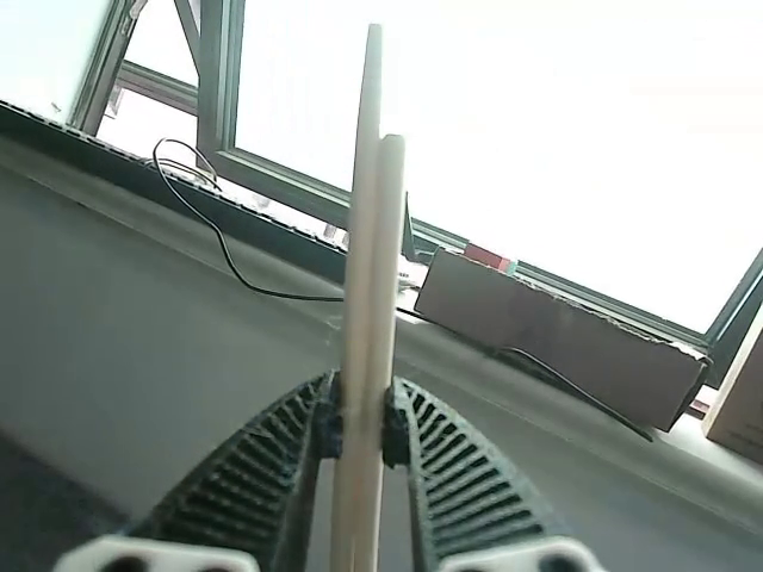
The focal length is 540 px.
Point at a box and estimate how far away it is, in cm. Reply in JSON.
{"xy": [641, 375], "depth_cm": 33.2}
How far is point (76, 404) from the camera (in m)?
0.51
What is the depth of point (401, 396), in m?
0.12
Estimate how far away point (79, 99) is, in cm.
64.9
